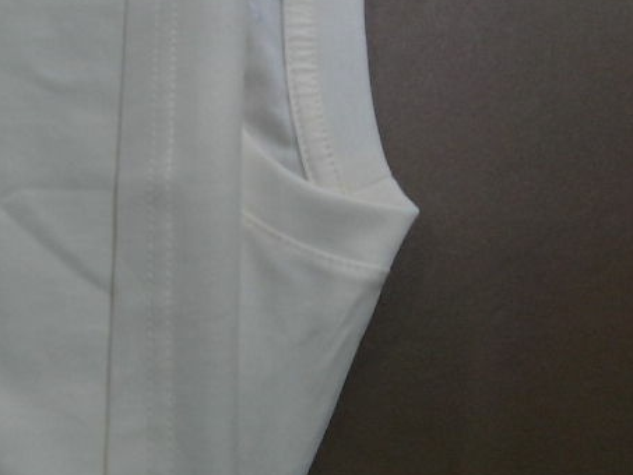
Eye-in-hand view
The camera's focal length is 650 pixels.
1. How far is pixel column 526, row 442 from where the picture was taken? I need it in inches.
8.5 in
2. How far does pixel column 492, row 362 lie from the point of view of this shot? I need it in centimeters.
21.6 cm
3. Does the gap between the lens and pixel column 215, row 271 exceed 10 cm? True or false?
true
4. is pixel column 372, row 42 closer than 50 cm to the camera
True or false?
true
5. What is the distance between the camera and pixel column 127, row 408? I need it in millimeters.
198 mm
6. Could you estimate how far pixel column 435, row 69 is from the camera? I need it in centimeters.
22.6 cm
